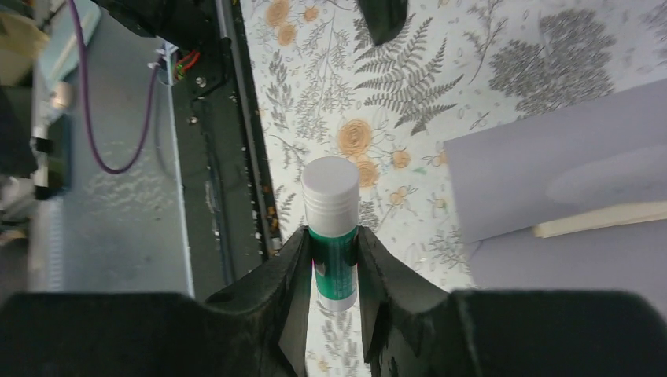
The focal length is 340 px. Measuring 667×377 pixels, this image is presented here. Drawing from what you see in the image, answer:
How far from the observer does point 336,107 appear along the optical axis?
375 millimetres

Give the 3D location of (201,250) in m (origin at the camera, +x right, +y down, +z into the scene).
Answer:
(-0.175, 0.075, 0.441)

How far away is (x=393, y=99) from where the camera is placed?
13.52 inches

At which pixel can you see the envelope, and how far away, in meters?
(566, 157), 0.264 meters

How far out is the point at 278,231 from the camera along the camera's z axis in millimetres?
403

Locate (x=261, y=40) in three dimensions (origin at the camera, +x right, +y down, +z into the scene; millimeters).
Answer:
(-99, -200, 445)

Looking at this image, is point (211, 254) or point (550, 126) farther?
point (211, 254)

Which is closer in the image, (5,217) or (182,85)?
(182,85)

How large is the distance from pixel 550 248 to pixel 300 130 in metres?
0.273

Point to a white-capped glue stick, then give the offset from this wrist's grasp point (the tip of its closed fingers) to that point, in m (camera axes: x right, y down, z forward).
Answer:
(330, 204), offset (-0.001, -0.014, -0.037)

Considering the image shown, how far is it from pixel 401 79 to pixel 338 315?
0.805ft

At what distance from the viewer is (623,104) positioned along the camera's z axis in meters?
0.252

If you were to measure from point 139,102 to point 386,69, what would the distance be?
435 millimetres

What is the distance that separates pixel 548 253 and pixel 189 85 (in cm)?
49.0

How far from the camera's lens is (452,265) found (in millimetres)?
295

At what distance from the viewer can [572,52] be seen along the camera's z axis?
272 mm

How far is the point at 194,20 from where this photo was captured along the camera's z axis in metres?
0.459

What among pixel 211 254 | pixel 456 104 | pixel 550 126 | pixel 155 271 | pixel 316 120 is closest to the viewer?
pixel 550 126

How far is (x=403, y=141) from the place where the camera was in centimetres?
33.2
